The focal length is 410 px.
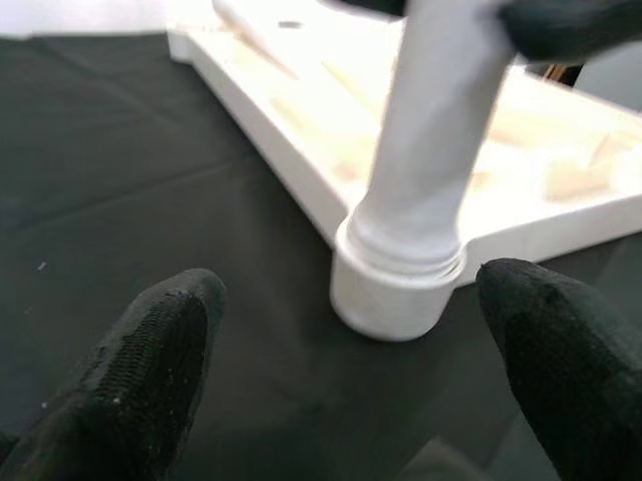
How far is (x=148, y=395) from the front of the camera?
0.063 m

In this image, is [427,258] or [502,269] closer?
[502,269]

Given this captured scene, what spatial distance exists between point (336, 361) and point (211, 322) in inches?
4.23

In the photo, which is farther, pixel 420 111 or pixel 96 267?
pixel 96 267

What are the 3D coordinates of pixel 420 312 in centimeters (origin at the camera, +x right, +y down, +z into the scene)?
(4.2, 3.1, 17.7)

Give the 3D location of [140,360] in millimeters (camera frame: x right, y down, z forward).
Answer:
(-29, 19, 64)

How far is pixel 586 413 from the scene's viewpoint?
0.063m

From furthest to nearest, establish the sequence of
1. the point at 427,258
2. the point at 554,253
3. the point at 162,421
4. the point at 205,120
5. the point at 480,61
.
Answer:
the point at 205,120 > the point at 554,253 > the point at 427,258 > the point at 480,61 > the point at 162,421

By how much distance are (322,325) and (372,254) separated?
0.053 meters

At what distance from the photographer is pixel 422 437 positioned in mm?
161

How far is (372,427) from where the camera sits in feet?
0.533

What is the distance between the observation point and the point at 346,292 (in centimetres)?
18.4

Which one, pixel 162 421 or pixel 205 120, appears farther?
pixel 205 120

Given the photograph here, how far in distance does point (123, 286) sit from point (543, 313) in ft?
0.636

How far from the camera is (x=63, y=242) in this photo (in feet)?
0.756

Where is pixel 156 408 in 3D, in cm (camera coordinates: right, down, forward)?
(-2.7, 2.7, 6.5)

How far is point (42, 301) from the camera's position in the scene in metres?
0.195

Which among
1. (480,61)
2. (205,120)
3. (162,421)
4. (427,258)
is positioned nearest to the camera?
(162,421)

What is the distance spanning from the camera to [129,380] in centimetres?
6.1

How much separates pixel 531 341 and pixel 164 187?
0.840 ft

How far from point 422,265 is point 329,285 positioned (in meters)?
0.069

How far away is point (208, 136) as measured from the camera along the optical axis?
0.342 meters
